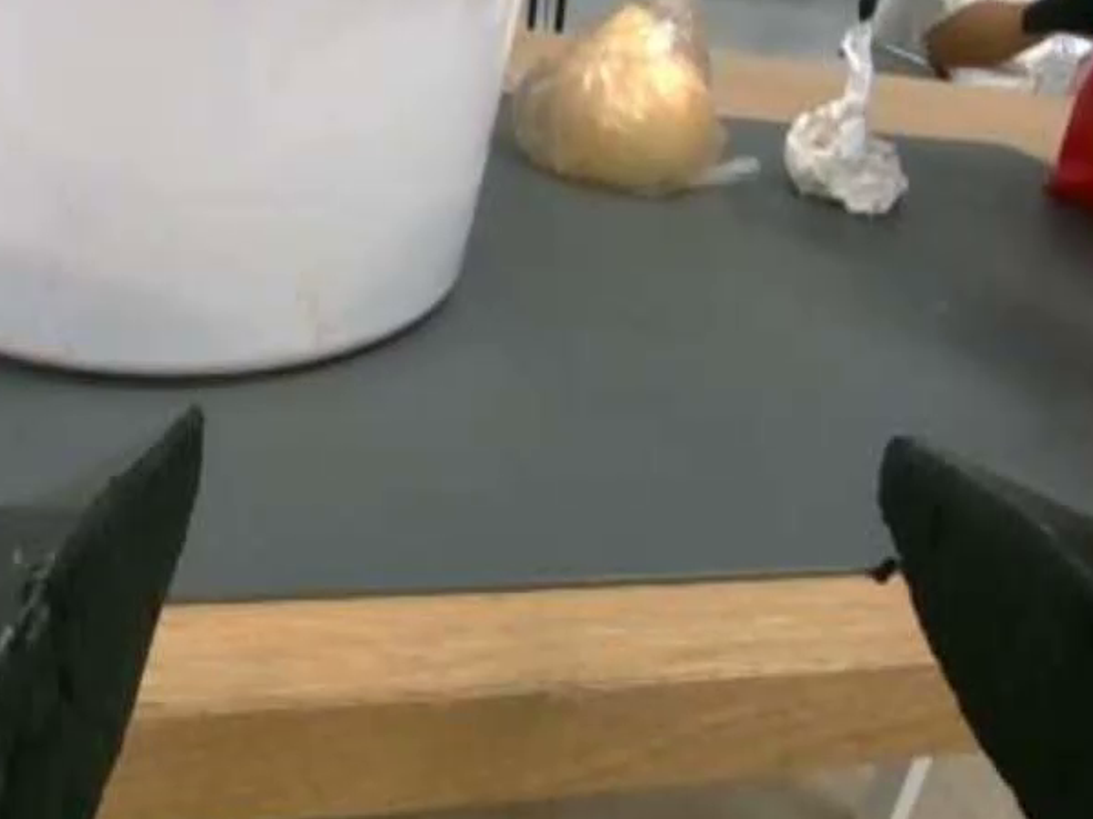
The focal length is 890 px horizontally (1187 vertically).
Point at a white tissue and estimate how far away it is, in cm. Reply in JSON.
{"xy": [838, 163], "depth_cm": 43.0}
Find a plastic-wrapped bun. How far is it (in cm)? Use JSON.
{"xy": [614, 112], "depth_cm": 39.0}
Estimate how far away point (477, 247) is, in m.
0.325
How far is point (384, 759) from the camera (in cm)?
16.6
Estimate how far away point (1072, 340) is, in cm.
33.2
